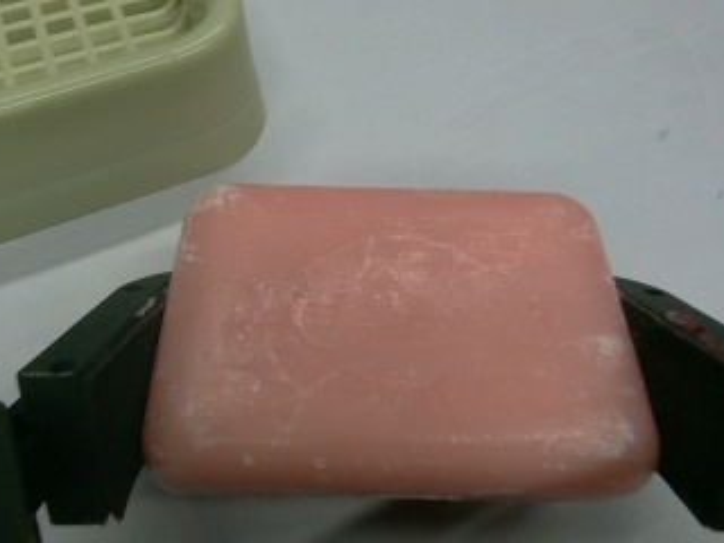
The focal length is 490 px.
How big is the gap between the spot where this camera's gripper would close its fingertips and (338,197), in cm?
3.6

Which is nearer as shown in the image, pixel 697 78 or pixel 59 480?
pixel 59 480

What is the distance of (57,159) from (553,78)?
0.13 m

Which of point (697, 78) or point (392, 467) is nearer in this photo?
point (392, 467)

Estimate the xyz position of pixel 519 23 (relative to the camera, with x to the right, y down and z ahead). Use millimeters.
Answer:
(50, -79, 159)

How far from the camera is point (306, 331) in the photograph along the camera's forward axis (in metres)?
0.07

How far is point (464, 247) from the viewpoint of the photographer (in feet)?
0.27

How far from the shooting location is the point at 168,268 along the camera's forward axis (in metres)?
0.11

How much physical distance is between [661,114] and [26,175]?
0.16m

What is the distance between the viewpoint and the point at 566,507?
9.1cm

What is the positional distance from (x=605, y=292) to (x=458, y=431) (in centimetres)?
3.4

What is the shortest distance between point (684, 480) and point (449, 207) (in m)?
0.05

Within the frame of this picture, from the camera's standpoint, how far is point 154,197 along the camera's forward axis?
0.388ft

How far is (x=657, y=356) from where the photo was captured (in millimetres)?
77

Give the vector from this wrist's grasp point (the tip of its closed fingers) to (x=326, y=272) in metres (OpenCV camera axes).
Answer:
(-0.009, -0.007, -0.037)

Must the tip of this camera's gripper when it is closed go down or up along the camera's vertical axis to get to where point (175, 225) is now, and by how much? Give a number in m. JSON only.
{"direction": "up", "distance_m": 0.019}

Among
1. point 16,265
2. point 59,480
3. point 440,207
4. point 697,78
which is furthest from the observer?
point 697,78

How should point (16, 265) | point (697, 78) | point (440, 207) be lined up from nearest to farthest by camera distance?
point (440, 207) → point (16, 265) → point (697, 78)

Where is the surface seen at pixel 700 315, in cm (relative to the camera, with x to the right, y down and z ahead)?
(5.2, 0.7, 7.7)

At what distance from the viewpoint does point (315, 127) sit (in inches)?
5.20

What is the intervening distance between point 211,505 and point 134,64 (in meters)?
0.09

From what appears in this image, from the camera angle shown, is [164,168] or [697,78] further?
[697,78]

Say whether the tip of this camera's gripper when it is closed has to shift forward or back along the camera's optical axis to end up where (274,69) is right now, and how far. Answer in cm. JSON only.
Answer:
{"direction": "forward", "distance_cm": 2.8}

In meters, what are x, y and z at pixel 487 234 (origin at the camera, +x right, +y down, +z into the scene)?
(0.021, -0.006, 0.083)

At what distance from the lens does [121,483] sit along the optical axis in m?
0.07

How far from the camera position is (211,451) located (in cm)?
6.4

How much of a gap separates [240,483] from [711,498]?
6.4cm
